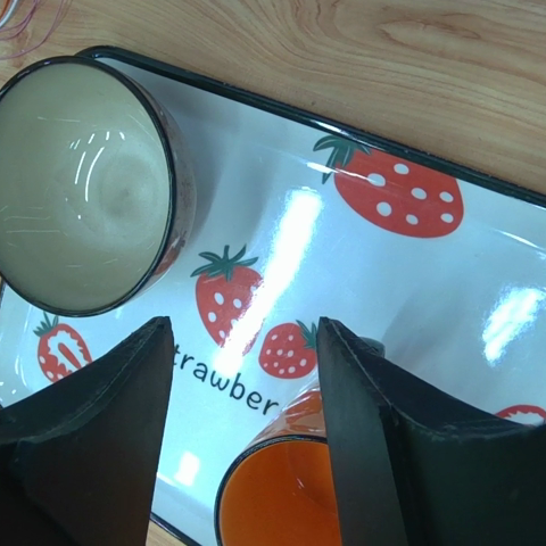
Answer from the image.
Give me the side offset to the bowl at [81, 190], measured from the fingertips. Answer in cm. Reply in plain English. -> Looks like 10.1 cm left.
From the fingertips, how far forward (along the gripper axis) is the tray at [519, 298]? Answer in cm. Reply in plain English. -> 5.4 cm from the fingertips.
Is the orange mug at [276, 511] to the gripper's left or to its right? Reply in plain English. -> Should be right.
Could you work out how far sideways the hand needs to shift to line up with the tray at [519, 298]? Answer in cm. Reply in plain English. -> Just about 13.0 cm right.
